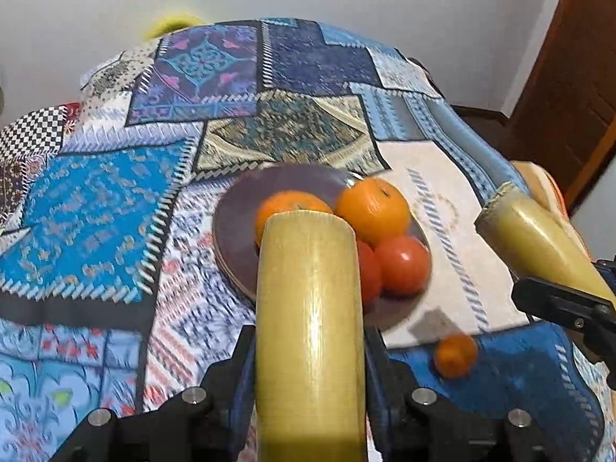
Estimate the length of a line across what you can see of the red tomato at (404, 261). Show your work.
Real size ≈ 4.6 cm
Edge pixels: (398, 236), (412, 295)
Size in the image = √((412 − 398)² + (295 − 236)²) = 61 px
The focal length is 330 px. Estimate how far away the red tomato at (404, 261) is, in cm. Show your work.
Depth = focal length × real size ÷ size in the image = 330 × 4.6 ÷ 61 = 24.9 cm
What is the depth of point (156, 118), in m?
0.403
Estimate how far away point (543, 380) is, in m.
0.218
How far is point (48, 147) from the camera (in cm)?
56.4
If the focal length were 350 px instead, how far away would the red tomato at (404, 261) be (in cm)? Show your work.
Depth = focal length × real size ÷ size in the image = 350 × 4.6 ÷ 61 = 26.4 cm
